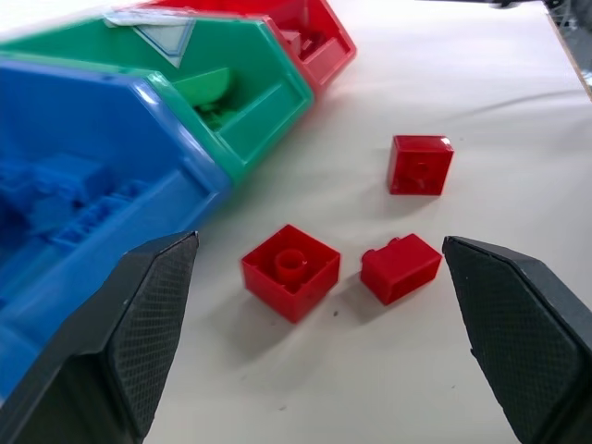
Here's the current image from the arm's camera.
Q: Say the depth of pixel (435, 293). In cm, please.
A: 17.2 cm
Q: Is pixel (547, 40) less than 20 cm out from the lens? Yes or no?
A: no
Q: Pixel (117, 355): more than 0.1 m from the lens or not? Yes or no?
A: no
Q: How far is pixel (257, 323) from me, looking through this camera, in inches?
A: 6.4 in
